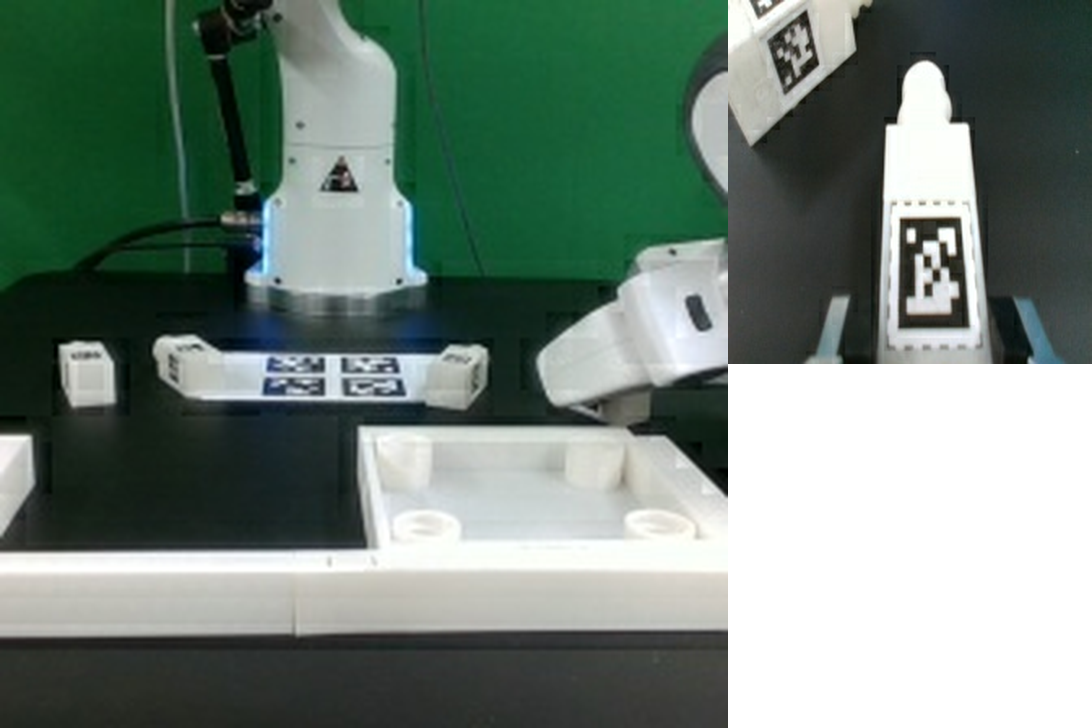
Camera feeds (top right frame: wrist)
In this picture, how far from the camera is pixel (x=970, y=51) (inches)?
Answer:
6.1 inches
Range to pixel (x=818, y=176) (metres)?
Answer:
0.127 metres
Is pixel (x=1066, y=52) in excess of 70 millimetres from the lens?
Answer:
Yep
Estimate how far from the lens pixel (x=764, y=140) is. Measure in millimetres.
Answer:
135 millimetres
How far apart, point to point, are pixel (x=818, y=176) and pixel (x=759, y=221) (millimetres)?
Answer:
28 millimetres
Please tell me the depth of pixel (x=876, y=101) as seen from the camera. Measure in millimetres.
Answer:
143 millimetres
